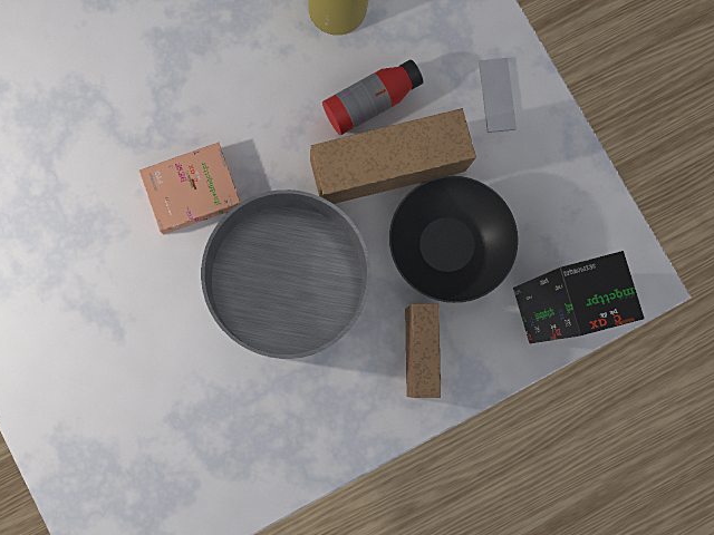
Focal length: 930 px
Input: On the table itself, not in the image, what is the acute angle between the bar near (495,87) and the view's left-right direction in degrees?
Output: Approx. 84 degrees
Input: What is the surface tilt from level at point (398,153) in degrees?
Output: Approx. 0 degrees
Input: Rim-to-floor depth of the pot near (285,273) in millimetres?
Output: Approx. 66 mm
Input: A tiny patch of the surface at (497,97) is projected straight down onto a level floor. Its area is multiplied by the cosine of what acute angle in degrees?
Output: Approx. 0 degrees
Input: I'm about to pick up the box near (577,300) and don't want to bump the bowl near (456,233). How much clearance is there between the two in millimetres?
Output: Approx. 17 mm
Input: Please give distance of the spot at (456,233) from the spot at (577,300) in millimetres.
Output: Approx. 217 mm
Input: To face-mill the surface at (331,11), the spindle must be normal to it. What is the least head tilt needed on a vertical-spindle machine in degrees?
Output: Approx. 90 degrees
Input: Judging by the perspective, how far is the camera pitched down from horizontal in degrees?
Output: Approx. 82 degrees
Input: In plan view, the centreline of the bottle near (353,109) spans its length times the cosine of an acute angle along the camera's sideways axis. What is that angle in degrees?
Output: Approx. 30 degrees
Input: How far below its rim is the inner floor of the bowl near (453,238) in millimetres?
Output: Approx. 43 mm
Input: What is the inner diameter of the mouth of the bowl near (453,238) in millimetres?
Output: Approx. 131 mm
